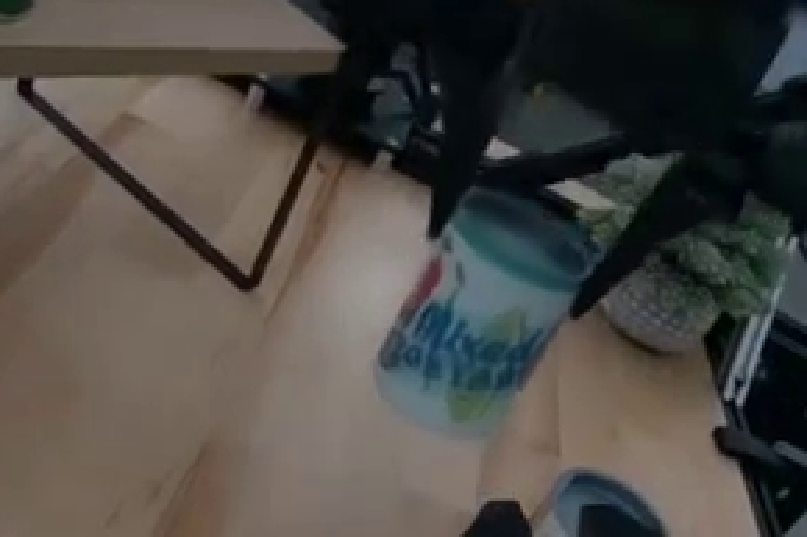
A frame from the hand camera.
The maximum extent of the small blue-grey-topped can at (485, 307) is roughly 10.3 cm.
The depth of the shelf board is 34.7 cm.
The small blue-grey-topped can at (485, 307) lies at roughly 34.2 cm from the camera.
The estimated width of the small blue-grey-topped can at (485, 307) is 5.6 cm.
